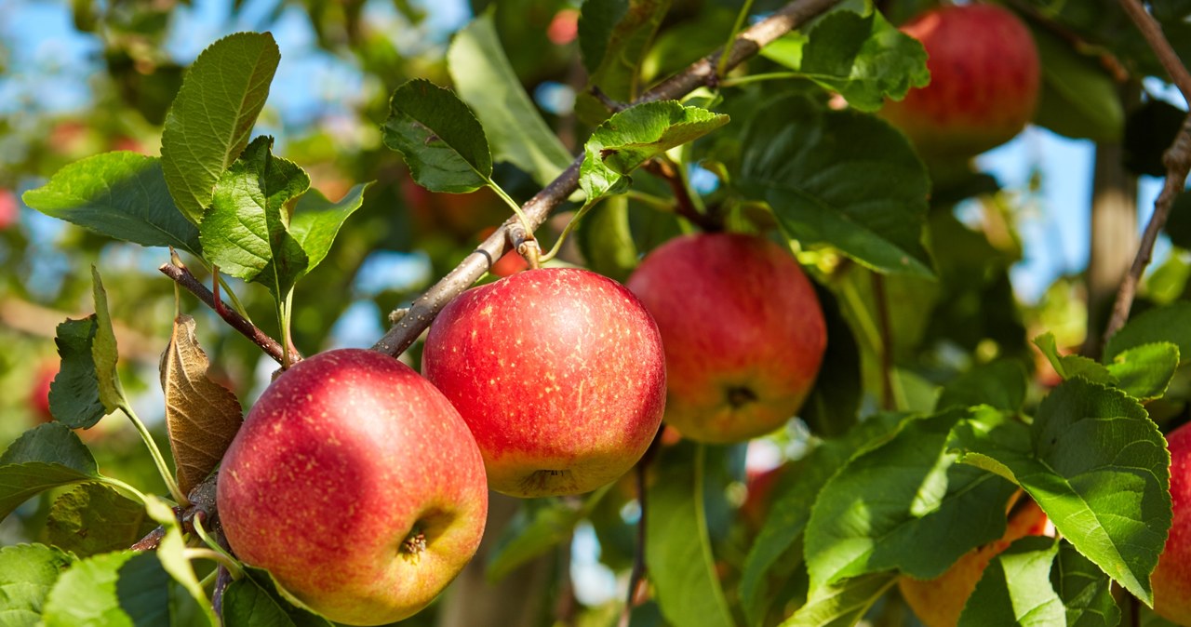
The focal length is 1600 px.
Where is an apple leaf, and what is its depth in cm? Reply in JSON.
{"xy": [1091, 474], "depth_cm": 49.6}
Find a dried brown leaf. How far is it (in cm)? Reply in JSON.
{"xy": [194, 407], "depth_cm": 47.6}
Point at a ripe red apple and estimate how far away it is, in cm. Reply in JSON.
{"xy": [551, 378], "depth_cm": 48.0}
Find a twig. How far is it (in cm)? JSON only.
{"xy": [228, 313], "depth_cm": 47.8}
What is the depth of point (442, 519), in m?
0.460
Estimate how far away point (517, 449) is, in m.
0.483
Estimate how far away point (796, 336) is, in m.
0.632
